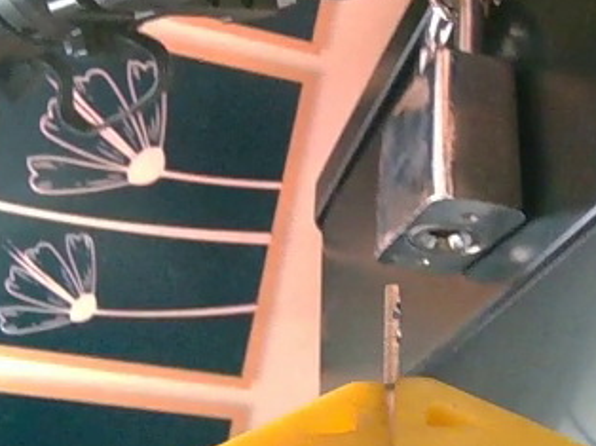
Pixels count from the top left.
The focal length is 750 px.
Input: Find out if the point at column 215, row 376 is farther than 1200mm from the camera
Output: no
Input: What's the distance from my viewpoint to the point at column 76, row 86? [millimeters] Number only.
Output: 731
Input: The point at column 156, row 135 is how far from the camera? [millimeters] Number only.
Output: 747
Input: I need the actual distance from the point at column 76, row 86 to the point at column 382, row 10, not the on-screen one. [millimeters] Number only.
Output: 312
